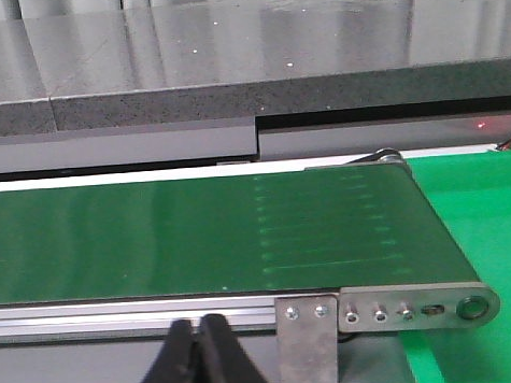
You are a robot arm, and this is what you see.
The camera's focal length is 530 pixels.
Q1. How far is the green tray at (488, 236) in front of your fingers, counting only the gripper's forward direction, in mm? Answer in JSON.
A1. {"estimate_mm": 300}

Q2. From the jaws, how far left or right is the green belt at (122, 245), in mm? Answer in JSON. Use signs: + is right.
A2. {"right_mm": -52}

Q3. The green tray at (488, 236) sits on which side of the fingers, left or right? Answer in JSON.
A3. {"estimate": "right"}

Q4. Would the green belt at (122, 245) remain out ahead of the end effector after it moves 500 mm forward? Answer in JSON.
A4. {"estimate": false}

